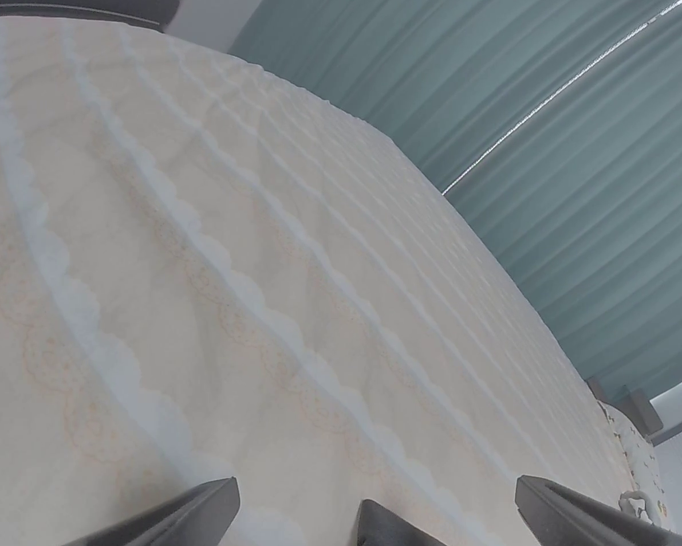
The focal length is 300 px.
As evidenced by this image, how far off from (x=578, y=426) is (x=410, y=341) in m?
0.59

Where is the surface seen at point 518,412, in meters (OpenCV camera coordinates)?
(0.208, 0.156, 0.283)

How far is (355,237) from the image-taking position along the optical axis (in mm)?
288

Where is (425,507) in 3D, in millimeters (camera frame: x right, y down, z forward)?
(44, 124, 123)

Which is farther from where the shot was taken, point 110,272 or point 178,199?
point 178,199

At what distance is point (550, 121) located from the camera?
1125 mm

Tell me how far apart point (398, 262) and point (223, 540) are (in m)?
0.29

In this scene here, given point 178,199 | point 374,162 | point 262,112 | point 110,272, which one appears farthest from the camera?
point 374,162

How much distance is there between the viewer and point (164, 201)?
16.1cm

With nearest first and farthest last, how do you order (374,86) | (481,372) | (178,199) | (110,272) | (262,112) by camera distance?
(110,272), (178,199), (481,372), (262,112), (374,86)

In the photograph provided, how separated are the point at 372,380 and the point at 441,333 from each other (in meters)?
0.13

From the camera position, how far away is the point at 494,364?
12.78 inches

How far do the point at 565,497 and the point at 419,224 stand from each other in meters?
0.48

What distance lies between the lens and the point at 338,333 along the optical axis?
0.18 m

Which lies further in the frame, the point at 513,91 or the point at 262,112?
the point at 513,91

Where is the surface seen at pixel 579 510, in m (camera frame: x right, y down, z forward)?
(0.060, 0.057, 0.044)

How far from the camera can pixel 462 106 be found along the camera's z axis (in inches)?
50.81

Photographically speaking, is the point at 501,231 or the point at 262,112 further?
the point at 501,231

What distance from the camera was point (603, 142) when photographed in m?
1.03

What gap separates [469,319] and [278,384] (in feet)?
1.01

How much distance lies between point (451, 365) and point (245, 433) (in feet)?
0.66

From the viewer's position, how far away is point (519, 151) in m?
1.23

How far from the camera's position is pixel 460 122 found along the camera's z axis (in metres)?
1.31
